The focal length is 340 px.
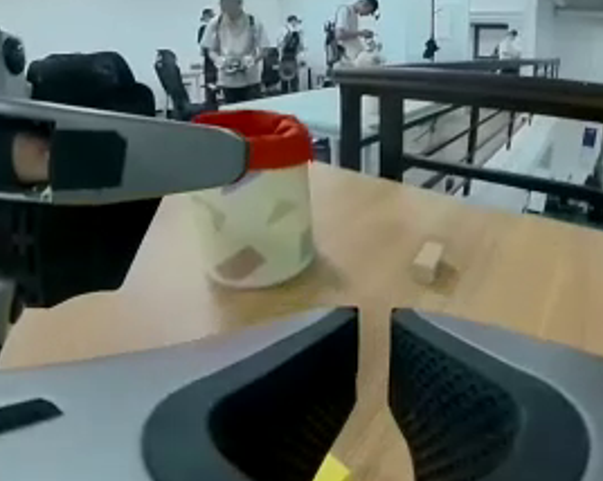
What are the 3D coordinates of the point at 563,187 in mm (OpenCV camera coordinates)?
(576, -90, 613)

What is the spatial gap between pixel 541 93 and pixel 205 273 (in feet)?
2.349

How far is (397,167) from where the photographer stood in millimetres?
899

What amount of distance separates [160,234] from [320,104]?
1.378m

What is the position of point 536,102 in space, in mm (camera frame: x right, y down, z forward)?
(484, -269, 555)

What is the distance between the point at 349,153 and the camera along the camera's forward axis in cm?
100.9

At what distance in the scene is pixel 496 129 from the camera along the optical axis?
7.476 feet

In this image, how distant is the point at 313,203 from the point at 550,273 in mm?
470

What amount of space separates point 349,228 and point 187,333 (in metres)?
0.329

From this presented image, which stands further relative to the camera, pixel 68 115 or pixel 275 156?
pixel 275 156

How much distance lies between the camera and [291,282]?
50.9cm

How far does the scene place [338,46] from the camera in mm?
2963

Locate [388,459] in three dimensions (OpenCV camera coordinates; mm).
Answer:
(66, 193, 280)

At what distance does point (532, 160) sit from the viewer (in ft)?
8.518

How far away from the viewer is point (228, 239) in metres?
0.464

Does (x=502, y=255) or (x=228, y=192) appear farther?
(x=502, y=255)

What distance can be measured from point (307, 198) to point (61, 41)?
18.622 feet

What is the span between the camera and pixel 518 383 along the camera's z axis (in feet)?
0.221

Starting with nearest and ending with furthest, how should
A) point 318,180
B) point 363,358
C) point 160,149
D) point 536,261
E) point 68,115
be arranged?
point 68,115, point 160,149, point 363,358, point 536,261, point 318,180

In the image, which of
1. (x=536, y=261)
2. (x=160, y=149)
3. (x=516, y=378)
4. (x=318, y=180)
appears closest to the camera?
(x=516, y=378)

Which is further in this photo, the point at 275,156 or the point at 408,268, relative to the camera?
the point at 408,268

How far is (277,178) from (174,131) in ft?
1.023

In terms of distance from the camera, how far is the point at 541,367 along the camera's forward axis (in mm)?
69
